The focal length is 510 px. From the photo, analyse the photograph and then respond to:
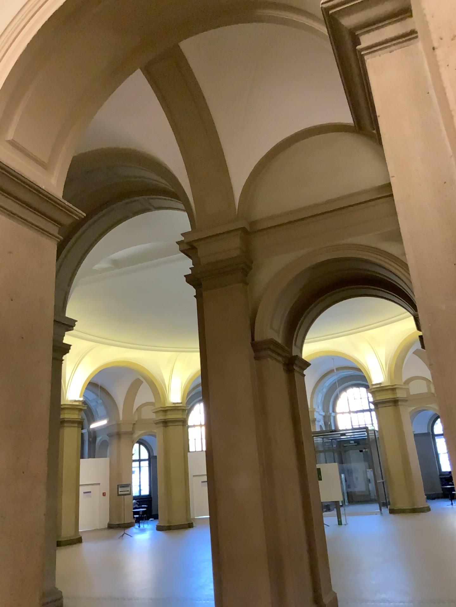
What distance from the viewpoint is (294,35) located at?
2.48 metres

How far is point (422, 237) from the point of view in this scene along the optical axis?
4.71 feet

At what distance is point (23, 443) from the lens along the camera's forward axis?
7.39 feet

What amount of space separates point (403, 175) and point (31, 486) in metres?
1.98

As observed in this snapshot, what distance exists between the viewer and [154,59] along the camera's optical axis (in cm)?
288

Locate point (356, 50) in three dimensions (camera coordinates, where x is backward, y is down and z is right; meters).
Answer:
(-1.75, -0.85, 0.45)

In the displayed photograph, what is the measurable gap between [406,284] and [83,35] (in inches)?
85.7

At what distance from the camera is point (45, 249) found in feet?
8.63

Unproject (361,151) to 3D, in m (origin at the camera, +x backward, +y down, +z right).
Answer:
(-2.03, -0.58, 0.54)

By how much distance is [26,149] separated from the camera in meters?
2.62

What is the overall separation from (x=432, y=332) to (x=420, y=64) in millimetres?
838

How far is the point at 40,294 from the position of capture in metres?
2.54

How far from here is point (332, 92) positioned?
7.87 feet

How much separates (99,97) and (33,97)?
432mm

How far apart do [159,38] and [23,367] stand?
190 centimetres

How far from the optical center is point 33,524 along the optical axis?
2.22m

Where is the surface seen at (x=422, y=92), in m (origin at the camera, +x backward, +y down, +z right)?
(-1.56, -0.63, 0.60)
